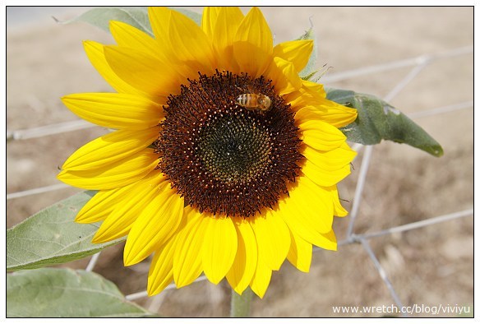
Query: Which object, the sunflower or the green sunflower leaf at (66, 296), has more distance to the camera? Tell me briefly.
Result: The more distant is the green sunflower leaf.
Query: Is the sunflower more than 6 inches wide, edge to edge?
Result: Yes
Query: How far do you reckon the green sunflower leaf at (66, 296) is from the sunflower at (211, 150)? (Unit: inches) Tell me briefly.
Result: The distance is about 7.6 inches.
